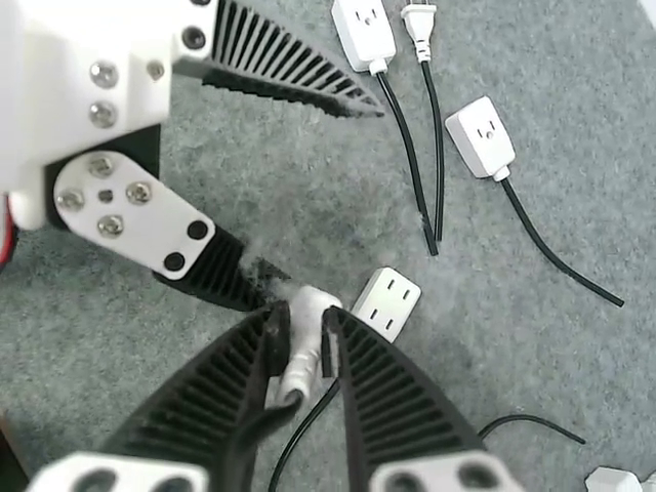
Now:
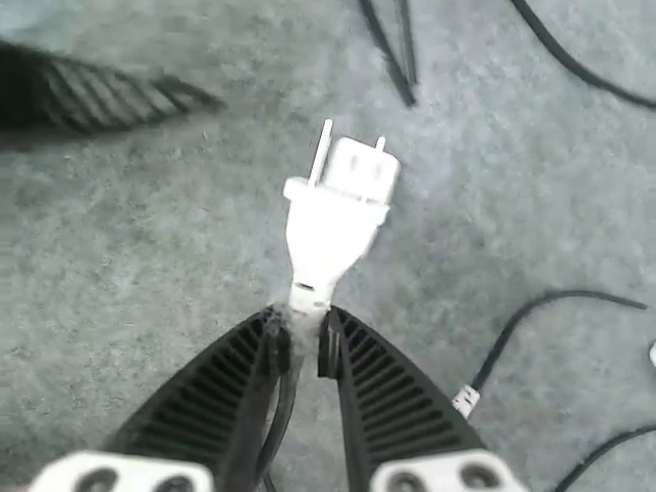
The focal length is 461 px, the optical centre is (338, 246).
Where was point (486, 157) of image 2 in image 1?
[481, 301]
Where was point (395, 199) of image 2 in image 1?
[411, 316]
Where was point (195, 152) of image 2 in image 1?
[284, 253]
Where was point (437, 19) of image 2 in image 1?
[461, 203]
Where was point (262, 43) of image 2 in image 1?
[346, 193]
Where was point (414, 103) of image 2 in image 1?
[437, 253]
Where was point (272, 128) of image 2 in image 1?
[339, 249]
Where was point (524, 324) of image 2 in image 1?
[492, 436]
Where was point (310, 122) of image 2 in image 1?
[365, 250]
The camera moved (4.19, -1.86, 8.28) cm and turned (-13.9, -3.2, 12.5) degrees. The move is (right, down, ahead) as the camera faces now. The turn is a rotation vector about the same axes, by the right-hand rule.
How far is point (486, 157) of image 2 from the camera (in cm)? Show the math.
Match in image 1: (481, 301)
Lens distortion: small
Without the rotation = (481, 301) rotated by (13.9, 3.2, -12.5) degrees = (508, 153)
Parallax in x = 508 - 486 = 22 px
Pixels from centre = 508 - 338 = 170 px
Depth = (focal length × move right - pixels from centre × move ahead) / parallax = (461 × 4.19 - 170 × 8.28) / 22 = (1931.59 - 1407.6) / 22 = 523.99 / 22 = 23.8 cm
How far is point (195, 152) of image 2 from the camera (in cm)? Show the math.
Match in image 1: (284, 253)
Lens distortion: small
Without the rotation = (284, 253) rotated by (13.9, 3.2, -12.5) degrees = (299, 150)
Parallax in x = 299 - 195 = 104 px
Pixels from centre = 299 - 338 = -39 px
Depth = (focal length × move right - pixels from centre × move ahead) / parallax = (461 × 4.19 - (-39) × 8.28) / 104 = (1931.59 - (-322.92)) / 104 = 2254.51 / 104 = 21.7 cm
